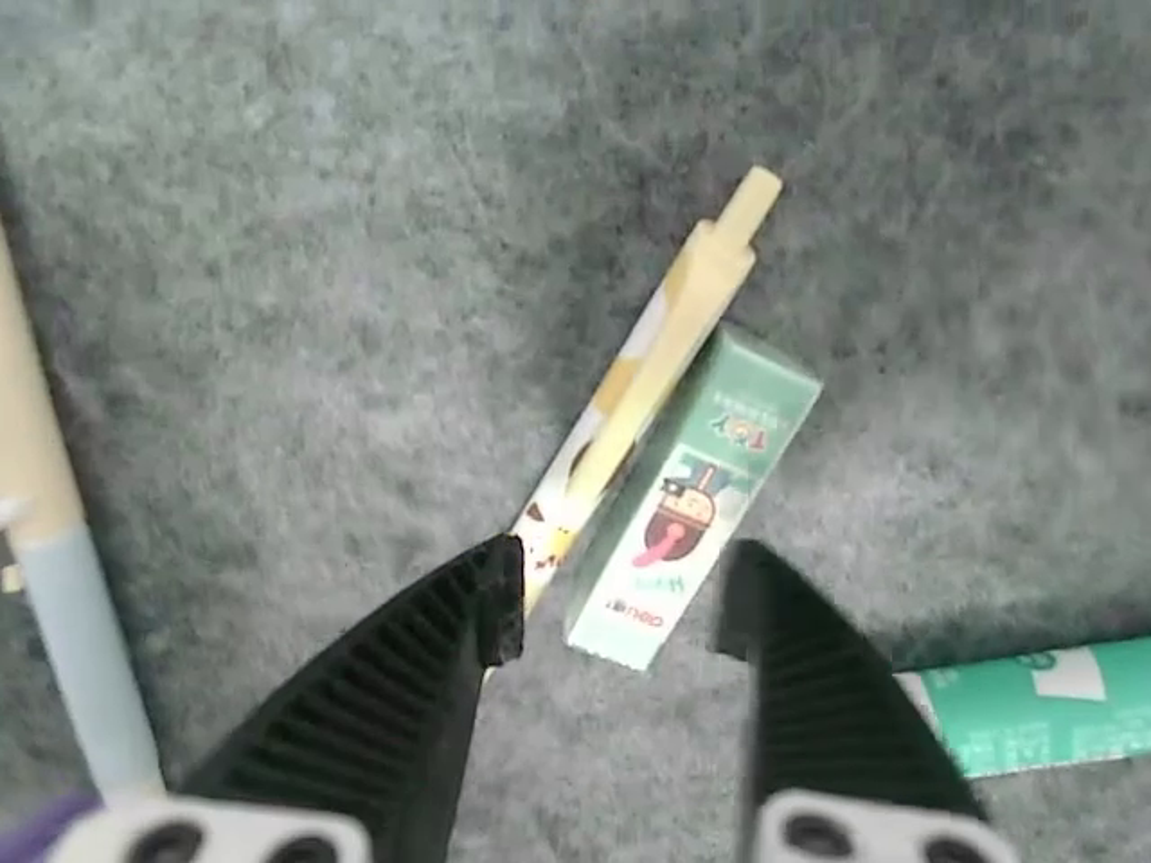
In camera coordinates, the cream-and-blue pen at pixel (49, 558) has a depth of 14.5 centimetres.
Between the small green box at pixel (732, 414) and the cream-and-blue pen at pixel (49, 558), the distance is 12.3 centimetres.
